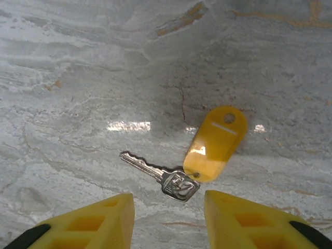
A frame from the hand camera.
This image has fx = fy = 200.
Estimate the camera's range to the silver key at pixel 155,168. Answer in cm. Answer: 12.8 centimetres.
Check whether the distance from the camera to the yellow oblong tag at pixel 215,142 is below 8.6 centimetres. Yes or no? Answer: No.
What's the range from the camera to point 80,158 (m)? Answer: 0.138 metres.
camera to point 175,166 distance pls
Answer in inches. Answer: 4.9 inches.
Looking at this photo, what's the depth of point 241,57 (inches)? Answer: 3.6 inches.
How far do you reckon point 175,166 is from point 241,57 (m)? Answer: 0.072 metres.
